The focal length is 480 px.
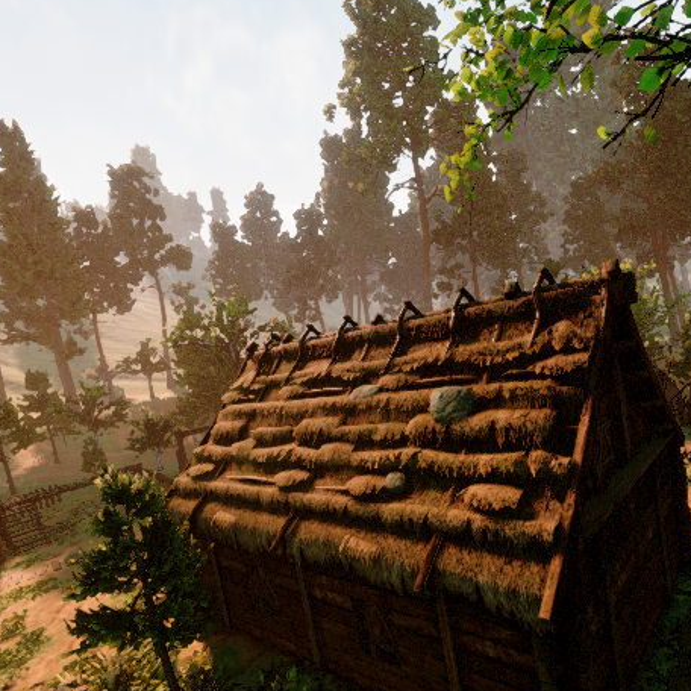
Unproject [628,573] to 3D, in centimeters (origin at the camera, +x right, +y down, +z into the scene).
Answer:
(562, 453, 878)

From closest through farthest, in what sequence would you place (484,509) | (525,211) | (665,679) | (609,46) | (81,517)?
(609,46) < (484,509) < (665,679) < (81,517) < (525,211)

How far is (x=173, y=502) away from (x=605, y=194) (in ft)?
279

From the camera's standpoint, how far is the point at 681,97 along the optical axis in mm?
53091

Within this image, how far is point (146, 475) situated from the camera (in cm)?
1168

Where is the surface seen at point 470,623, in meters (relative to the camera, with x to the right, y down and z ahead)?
(2.13, 4.73, 7.66)

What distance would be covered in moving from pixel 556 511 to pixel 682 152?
61326 millimetres

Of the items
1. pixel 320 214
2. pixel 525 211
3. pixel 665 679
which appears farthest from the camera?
pixel 320 214

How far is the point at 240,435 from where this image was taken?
14737mm

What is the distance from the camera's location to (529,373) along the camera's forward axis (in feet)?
29.3

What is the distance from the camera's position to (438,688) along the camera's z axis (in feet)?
27.3

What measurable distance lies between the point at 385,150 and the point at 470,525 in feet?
214

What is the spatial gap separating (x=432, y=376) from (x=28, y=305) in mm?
68411

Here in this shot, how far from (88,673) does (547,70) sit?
17931 millimetres

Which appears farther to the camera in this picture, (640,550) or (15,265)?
(15,265)

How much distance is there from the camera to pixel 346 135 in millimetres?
76596

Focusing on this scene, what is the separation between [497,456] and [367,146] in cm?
5786

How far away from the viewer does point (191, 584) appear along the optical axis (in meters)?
12.2

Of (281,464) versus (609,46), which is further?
(281,464)

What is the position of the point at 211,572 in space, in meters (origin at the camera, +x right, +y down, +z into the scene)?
(-3.89, 6.72, 14.09)

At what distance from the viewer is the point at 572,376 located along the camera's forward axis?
8.36 m

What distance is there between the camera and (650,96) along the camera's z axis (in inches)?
2125
